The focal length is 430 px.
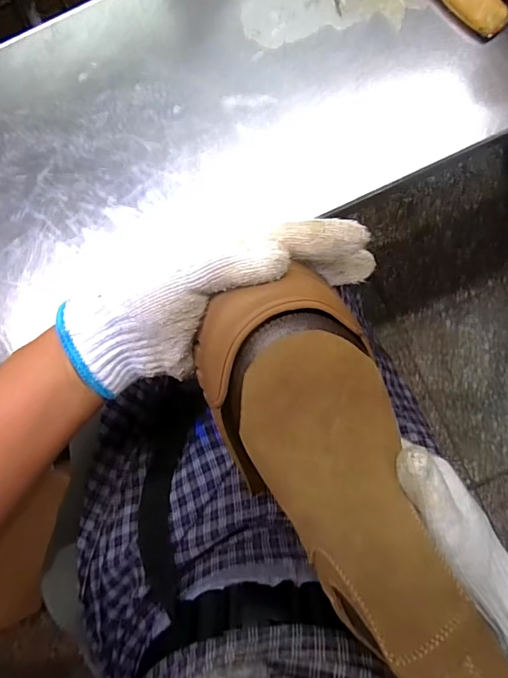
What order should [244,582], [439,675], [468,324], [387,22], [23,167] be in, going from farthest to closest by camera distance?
[468,324], [244,582], [23,167], [387,22], [439,675]

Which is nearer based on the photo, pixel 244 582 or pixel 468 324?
pixel 244 582

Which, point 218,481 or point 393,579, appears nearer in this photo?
point 393,579

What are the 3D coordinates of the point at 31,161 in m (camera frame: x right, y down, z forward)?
(-0.176, -0.143, 0.326)

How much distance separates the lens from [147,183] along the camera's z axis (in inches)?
12.61

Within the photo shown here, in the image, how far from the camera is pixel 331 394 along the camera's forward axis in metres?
0.259

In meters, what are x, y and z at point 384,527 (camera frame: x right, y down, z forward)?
(0.077, 0.106, 0.267)

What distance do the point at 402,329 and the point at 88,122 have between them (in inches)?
33.97

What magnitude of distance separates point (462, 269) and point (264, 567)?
0.855 meters

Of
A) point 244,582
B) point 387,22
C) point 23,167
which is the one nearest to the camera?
point 387,22

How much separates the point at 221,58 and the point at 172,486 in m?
0.377

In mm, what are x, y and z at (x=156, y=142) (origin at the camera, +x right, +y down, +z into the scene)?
(-76, -156, 317)

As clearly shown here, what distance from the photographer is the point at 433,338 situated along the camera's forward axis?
1.016 metres

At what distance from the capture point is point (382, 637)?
258mm

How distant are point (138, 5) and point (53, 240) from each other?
0.199 metres

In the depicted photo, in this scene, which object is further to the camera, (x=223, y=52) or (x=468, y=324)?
(x=468, y=324)

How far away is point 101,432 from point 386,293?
0.764 metres

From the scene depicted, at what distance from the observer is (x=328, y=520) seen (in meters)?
0.271

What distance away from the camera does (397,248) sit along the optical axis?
1004 mm

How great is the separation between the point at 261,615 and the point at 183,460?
140mm

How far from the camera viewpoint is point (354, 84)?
30.1 cm

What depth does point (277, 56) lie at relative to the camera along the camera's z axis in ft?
0.998

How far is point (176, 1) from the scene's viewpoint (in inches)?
12.06
